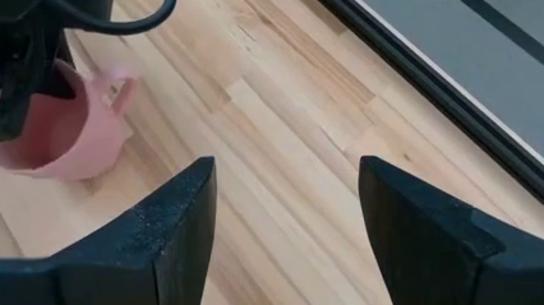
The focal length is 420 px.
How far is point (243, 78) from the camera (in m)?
0.435
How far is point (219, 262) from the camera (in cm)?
35.7
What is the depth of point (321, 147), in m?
0.405
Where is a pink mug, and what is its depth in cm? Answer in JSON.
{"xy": [61, 137], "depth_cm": 36.0}
